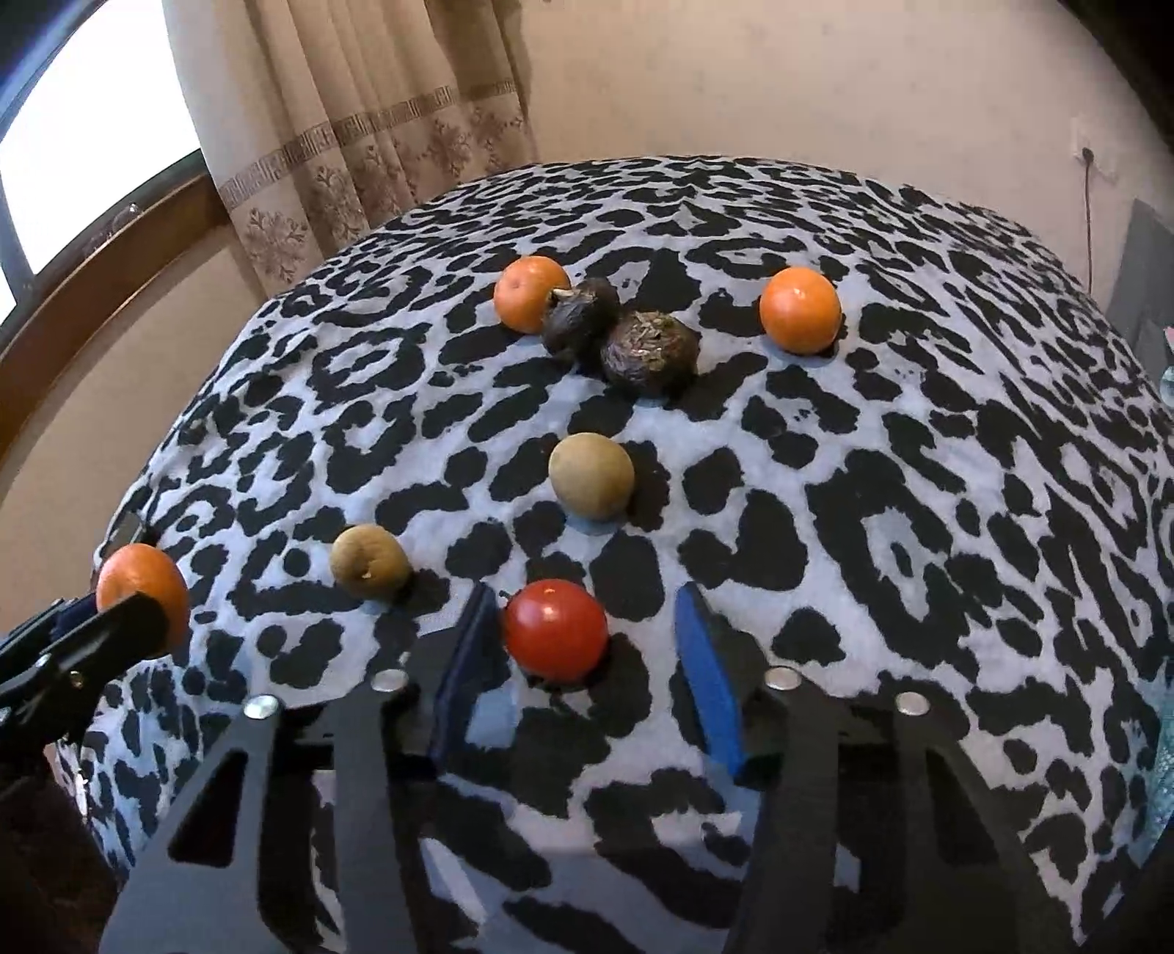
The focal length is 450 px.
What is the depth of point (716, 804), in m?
0.09
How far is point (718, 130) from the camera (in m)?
0.80
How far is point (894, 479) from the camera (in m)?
0.13
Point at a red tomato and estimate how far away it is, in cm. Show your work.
Pixel: (556, 627)
Edges: (504, 613), (605, 646)
Size in pixels = √((605 − 504)² + (646 − 613)²) = 106 px
Real size ≈ 2.8 cm
Depth = focal length × real size ÷ size in pixels = 450 × 2.8 ÷ 106 = 11.9 cm
